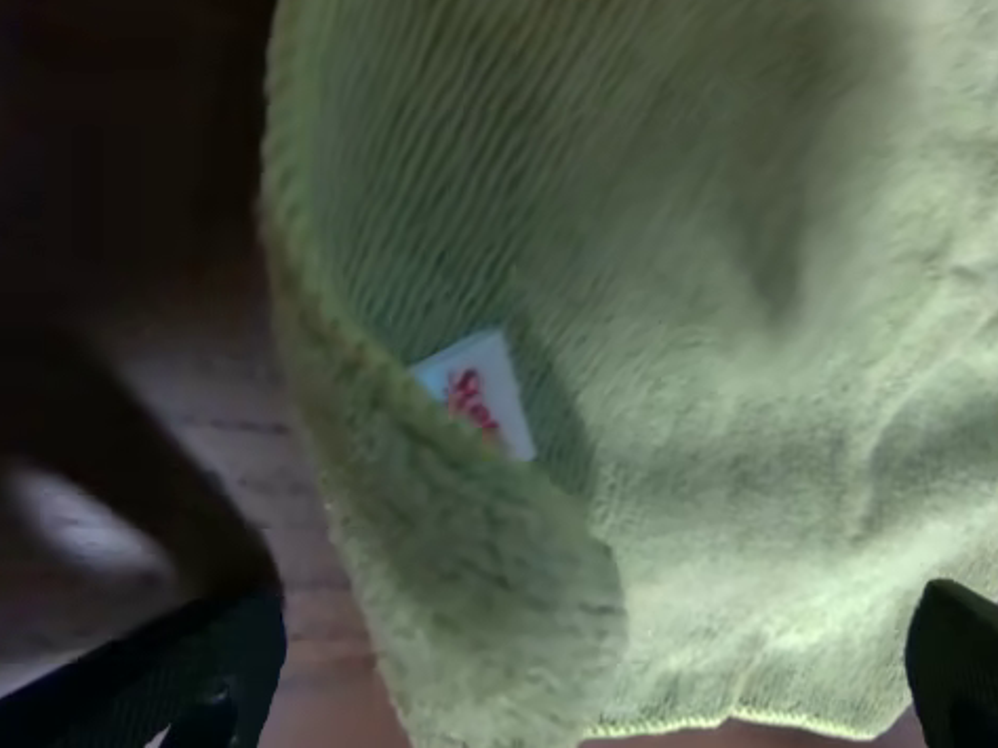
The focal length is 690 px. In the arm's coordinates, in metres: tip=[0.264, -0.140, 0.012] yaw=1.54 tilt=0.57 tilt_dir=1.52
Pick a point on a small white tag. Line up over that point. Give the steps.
Small white tag: at (468, 380)
Where the gripper would land: (503, 516)
Error right in the picture ≈ -0.005 m
Error up in the picture ≈ 0.027 m
Picture right, in the arm's axes = (cos(yaw), sin(yaw)) = (cos(1.54), sin(1.54)) = (0.031, 1.000)
Picture up, in the arm's axes = (-sin(yaw), cos(yaw)) = (-1.000, 0.031)
Move = error right · picture right + error up · picture up = -0.005 · (0.031, 1.000) + 0.027 · (-1.000, 0.031) = (-0.027, -0.004) m
Target = tip + move = (0.264, -0.140) + (-0.027, -0.004) = (0.237, -0.144) m
Length of the move = √((-0.027)² + (-0.004)²) = 0.027 m
Lined up to begin with (within 0.02 m)? 0.027 ≥ 0.02, so no
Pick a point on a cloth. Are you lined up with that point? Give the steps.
Cloth: at (809, 211)
Where the gripper would land: (503, 516)
Error right in the picture ≈ 0.061 m
Error up in the picture ≈ 0.044 m
Picture right, in the arm's axes = (cos(yaw), sin(yaw)) = (cos(1.54), sin(1.54)) = (0.031, 1.000)
Picture up, in the arm's axes = (-sin(yaw), cos(yaw)) = (-1.000, 0.031)
Move = error right · picture right + error up · picture up = 0.061 · (0.031, 1.000) + 0.044 · (-1.000, 0.031) = (-0.042, 0.062) m
Target = tip + move = (0.264, -0.140) + (-0.042, 0.062) = (0.222, -0.078) m
Length of the move = √((-0.042)² + 0.062²) = 0.075 m
Lined up (within 0.02 m)? 0.075 ≥ 0.02, so no
